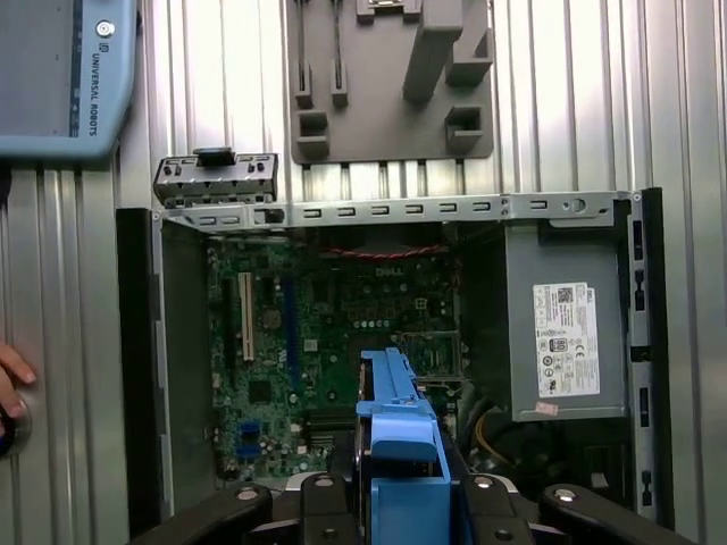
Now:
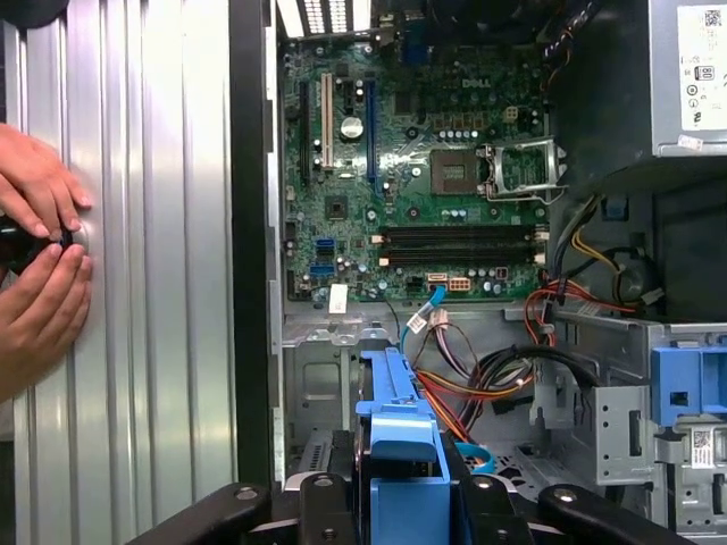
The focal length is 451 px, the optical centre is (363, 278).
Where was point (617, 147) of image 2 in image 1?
[495, 384]
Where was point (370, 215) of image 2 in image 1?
[292, 398]
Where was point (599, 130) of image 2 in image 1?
[485, 354]
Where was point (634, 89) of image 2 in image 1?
[502, 346]
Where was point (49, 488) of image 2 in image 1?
out of view
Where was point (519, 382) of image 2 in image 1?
out of view
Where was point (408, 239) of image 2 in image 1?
[327, 419]
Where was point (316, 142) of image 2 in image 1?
[238, 333]
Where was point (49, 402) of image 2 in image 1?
out of view
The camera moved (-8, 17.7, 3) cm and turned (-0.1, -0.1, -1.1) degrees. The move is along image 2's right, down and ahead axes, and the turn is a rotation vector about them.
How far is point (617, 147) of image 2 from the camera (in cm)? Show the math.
In image 1: (495, 384)
Lens distortion: small
With the camera's turn undone = (495, 384) rotated by (0.1, 0.1, 1.1) degrees = (494, 386)
Disparity in y = 386 - 147 = 239 px
Pixels from centre = 386 - 278 = 108 px
Depth = (focal length * move down - pixels from centre * move ahead) / disparity = (451 * 17.7 - 108 * 3) / 239 = (7982.7 - 324) / 239 = 7658.7 / 239 = 32.0 cm
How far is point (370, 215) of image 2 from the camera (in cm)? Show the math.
In image 1: (292, 398)
Lens distortion: small
With the camera's turn undone = (292, 398) rotated by (0.1, 0.1, 1.1) degrees = (291, 396)
Disparity in y = 396 - 215 = 181 px
Pixels from centre = 396 - 278 = 118 px
Depth = (focal length * move down - pixels from centre * move ahead) / disparity = (451 * 17.7 - 118 * 3) / 181 = (7982.7 - 354) / 181 = 7628.7 / 181 = 42.1 cm
